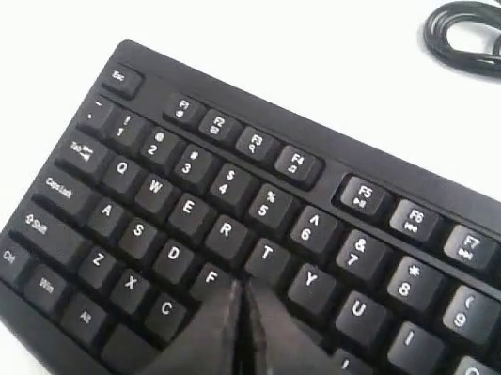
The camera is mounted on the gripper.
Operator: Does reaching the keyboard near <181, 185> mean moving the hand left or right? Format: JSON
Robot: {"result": "left"}
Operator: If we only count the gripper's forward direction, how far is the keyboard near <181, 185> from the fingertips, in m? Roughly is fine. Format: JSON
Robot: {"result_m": 0.09}
